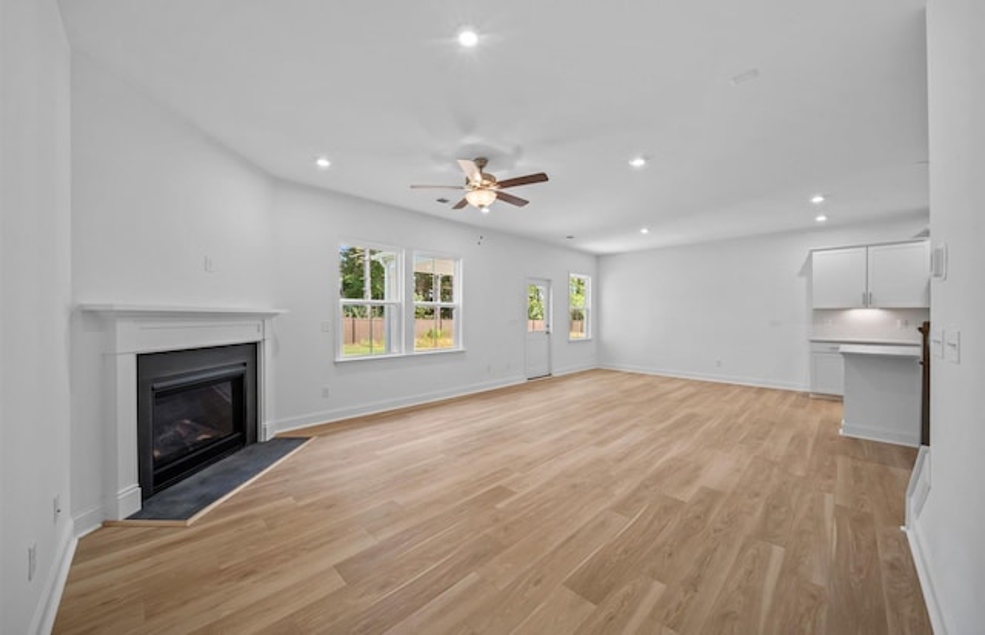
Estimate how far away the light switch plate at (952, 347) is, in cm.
149.0
